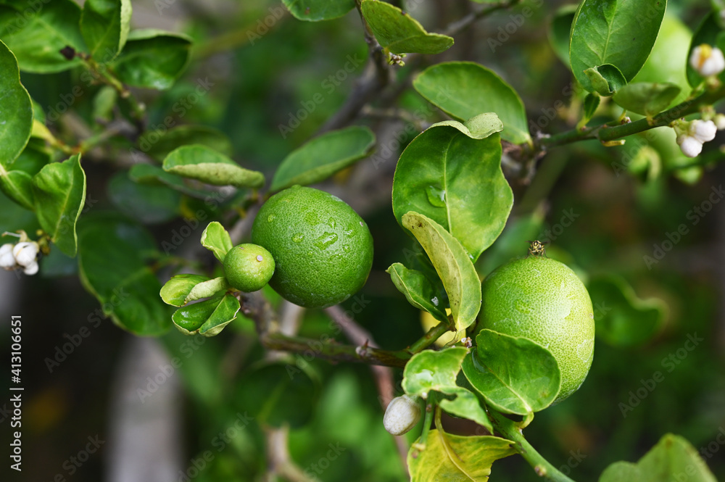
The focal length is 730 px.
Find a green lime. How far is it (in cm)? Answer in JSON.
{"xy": [543, 312], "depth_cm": 21.9}
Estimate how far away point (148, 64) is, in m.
0.290
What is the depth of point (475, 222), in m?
0.238
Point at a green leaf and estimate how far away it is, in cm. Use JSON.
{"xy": [454, 185], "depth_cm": 23.7}
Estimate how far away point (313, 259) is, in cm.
22.9
